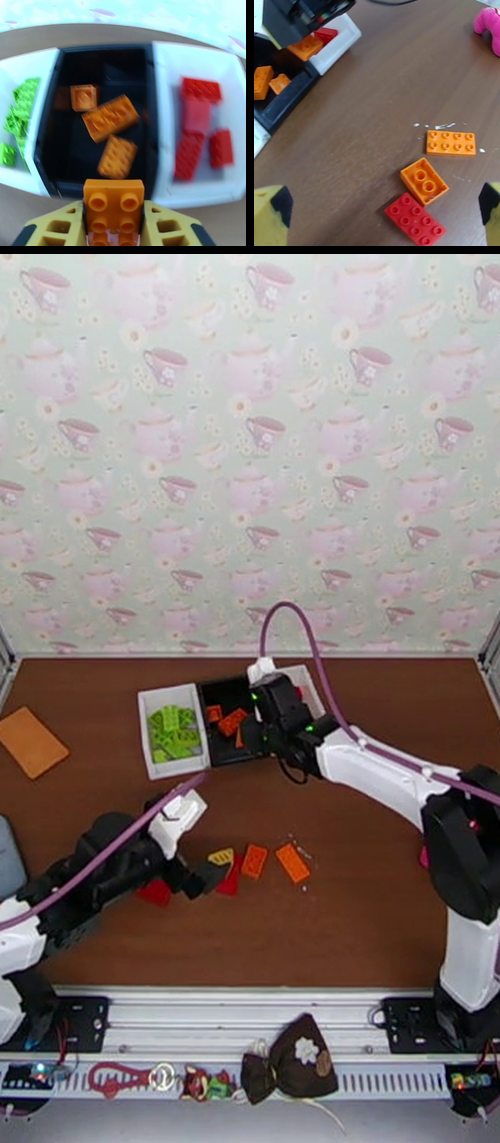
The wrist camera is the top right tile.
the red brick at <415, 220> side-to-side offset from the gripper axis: Right 1.4 inches.
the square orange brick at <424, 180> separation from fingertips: 5.9 inches.
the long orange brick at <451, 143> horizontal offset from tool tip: Right 3.6 inches.
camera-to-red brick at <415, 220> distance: 7.7 inches.
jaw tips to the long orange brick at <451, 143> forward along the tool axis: 5.8 inches.
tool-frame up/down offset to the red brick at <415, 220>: Down 4.6 inches.
